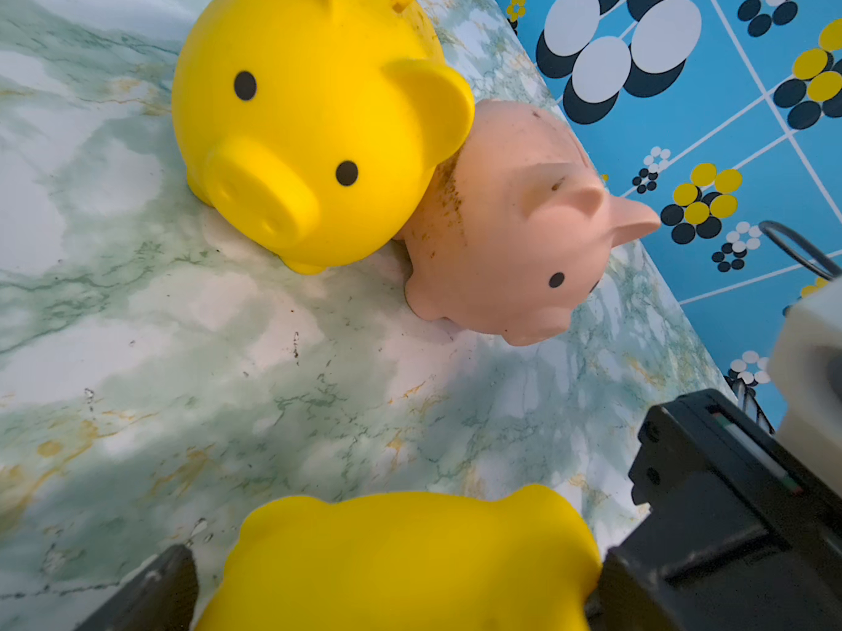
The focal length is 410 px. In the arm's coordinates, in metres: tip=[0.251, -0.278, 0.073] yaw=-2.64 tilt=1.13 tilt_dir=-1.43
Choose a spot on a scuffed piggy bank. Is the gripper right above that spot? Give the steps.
Scuffed piggy bank: pixel (323, 107)
Going straight down, the gripper lands at: (274, 579)
Error right in the image ≈ -0.036 m (measured in the arm's xy plane; from this camera angle, the point appears right of the landing spot)
Error up in the image ≈ 0.112 m
Image right, in the arm's axes = (cos(yaw), sin(yaw)) = (cos(-2.64), sin(-2.64)) = (-0.877, -0.481)
Image up, in the arm's axes = (-sin(yaw), cos(yaw)) = (0.481, -0.877)
Move = error right × image right + error up × image up = -0.036 × (-0.877, -0.481) + 0.112 × (0.481, -0.877) = (0.085, -0.081) m
Goal = tip + move = (0.251, -0.278) + (0.085, -0.081) = (0.336, -0.359) m
Length of the move = √(0.085² + (-0.081)²) = 0.117 m
Lined up (within 0.02 m)? 0.117 ≥ 0.02, so no
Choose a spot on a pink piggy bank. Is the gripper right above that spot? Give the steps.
Pink piggy bank: pixel (515, 227)
Going straight down, the gripper lands at: (274, 579)
Error right in the image ≈ 0.057 m
Error up in the image ≈ 0.123 m
Image right, in the arm's axes = (cos(yaw), sin(yaw)) = (cos(-2.64), sin(-2.64)) = (-0.877, -0.481)
Image up, in the arm's axes = (-sin(yaw), cos(yaw)) = (0.481, -0.877)
Move = error right × image right + error up × image up = 0.057 × (-0.877, -0.481) + 0.123 × (0.481, -0.877) = (0.009, -0.135) m
Goal = tip + move = (0.251, -0.278) + (0.009, -0.135) = (0.260, -0.413) m
Length of the move = √(0.009² + (-0.135)²) = 0.135 m
Lined up (within 0.02 m)? 0.135 ≥ 0.02, so no
